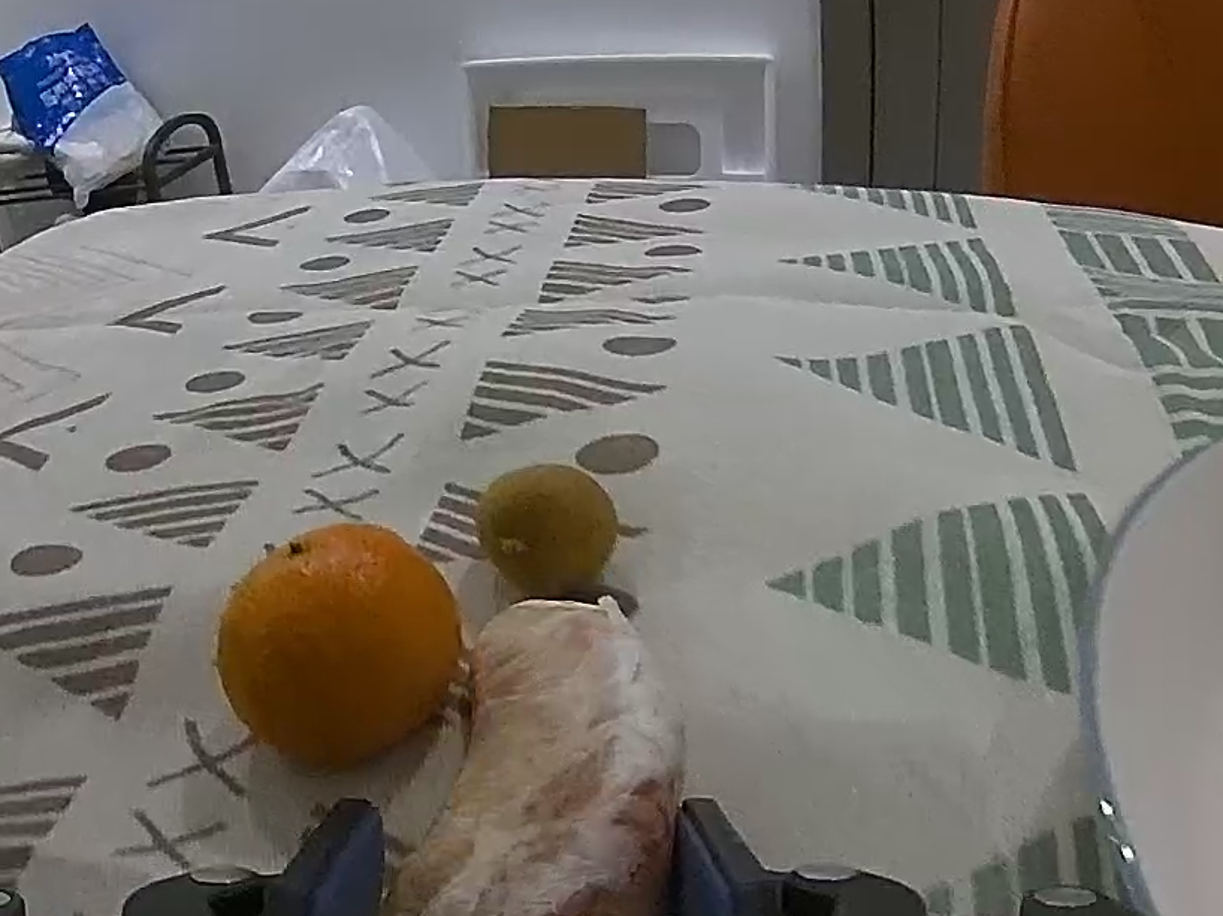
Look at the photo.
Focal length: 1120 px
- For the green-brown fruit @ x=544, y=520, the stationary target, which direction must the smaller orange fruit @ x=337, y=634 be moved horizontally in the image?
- Right.
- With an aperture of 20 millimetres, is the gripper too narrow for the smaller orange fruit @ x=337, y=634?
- Yes.
